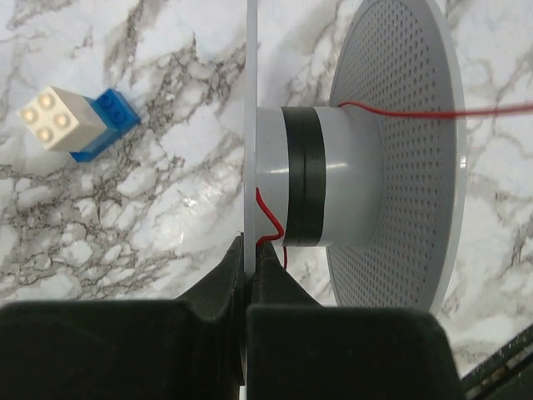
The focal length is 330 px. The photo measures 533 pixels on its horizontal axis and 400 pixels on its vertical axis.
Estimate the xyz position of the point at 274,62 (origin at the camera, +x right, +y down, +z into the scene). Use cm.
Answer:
(0.5, -12.5, 28.6)

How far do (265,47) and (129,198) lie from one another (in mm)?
185

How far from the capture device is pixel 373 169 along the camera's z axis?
150 millimetres

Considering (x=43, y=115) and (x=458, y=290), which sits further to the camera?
(x=458, y=290)

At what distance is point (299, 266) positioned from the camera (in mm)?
314

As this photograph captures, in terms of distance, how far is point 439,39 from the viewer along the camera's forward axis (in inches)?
4.12

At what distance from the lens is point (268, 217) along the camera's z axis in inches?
5.92

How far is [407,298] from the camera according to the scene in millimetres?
125

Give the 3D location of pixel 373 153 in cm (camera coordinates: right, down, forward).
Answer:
(4.9, -2.4, 15.1)

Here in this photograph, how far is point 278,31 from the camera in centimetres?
28.3

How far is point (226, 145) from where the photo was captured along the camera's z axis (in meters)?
0.298

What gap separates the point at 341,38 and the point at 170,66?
0.152 m

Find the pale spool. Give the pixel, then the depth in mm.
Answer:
[333, 175], 151 mm

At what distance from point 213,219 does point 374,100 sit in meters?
0.196

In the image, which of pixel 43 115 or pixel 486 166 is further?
pixel 486 166

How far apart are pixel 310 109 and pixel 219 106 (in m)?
0.145

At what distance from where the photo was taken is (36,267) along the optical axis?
1.040 ft

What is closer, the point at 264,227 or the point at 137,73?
the point at 264,227
